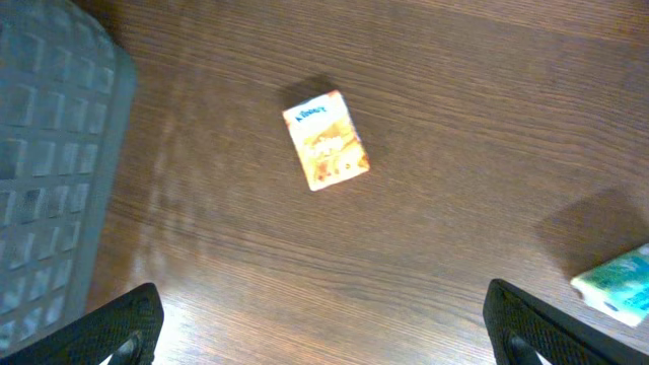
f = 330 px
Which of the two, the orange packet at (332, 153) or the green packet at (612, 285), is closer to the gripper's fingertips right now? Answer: orange packet
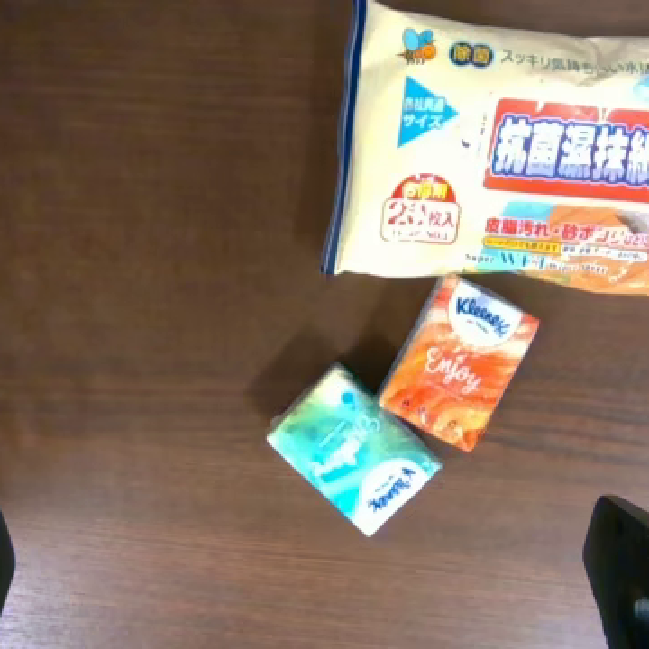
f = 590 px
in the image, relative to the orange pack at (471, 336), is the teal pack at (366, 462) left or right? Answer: left
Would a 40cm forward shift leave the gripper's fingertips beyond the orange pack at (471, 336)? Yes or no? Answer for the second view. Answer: Yes.
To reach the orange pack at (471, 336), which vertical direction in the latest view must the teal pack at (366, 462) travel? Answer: up
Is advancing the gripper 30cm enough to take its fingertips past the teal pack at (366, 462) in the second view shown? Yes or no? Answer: Yes.
